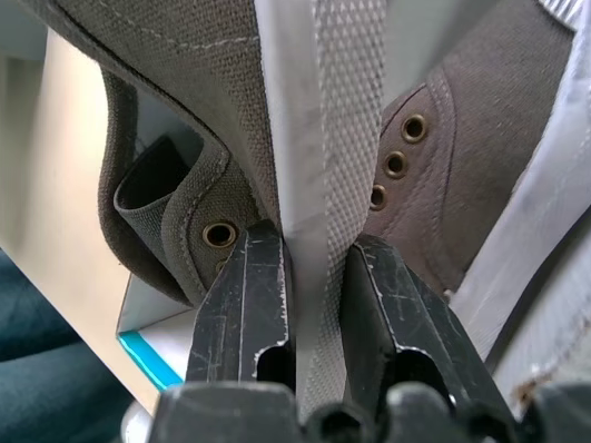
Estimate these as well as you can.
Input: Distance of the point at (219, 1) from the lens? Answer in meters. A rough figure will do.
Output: approximately 0.07 m
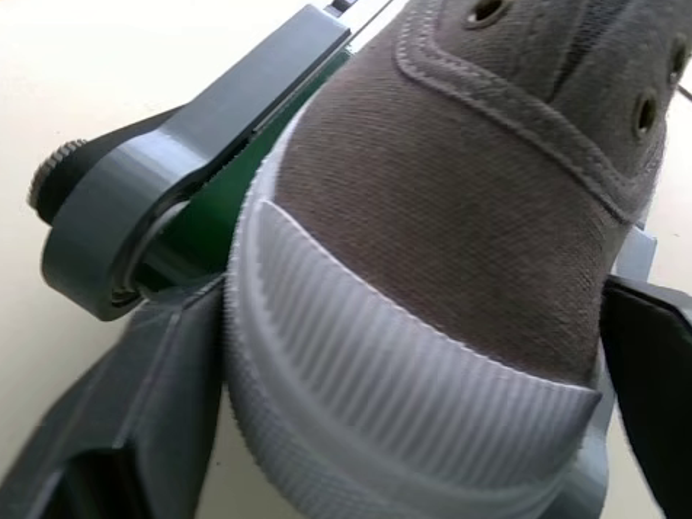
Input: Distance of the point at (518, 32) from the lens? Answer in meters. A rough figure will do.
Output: approximately 0.08 m
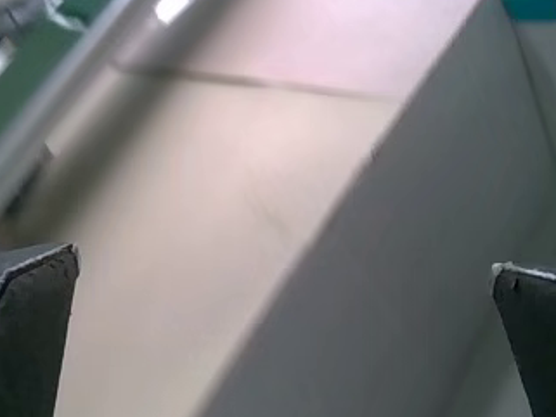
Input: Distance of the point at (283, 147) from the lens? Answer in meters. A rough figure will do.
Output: approximately 0.36 m
